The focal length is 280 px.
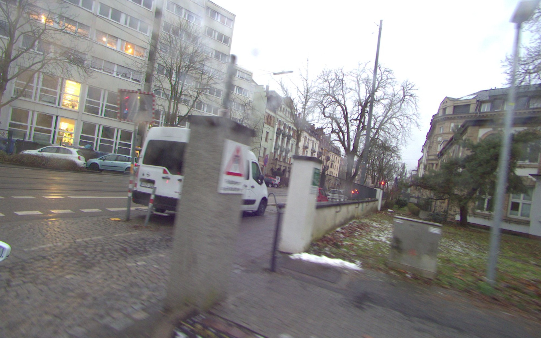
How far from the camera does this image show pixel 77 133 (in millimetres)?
28996

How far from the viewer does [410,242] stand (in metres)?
5.14

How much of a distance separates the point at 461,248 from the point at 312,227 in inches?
243

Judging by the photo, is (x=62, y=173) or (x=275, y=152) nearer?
(x=62, y=173)

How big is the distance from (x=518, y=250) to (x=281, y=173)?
48065 millimetres

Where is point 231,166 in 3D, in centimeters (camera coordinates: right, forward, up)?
(-41, 283, 10)

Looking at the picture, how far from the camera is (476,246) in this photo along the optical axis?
9691 millimetres

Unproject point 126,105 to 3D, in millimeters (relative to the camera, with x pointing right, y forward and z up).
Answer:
(-18531, 35542, 8737)

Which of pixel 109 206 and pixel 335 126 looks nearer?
pixel 109 206

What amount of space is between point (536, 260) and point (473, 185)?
670cm

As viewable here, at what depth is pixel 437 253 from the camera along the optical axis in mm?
4951

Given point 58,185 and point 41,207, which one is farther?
point 58,185

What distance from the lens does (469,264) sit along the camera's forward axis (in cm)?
634

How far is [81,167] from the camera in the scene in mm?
19008

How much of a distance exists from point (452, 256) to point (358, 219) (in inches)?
188

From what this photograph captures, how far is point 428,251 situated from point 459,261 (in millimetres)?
2202

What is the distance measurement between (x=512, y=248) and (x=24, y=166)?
80.9ft

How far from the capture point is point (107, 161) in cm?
2225

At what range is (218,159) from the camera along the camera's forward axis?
269cm

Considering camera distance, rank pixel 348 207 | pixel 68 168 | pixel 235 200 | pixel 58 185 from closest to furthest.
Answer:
pixel 235 200 < pixel 348 207 < pixel 58 185 < pixel 68 168

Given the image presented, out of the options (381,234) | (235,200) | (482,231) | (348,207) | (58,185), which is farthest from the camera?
(482,231)

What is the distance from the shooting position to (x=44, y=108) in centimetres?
2723

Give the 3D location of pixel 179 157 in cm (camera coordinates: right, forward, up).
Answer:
(-236, 713, 48)
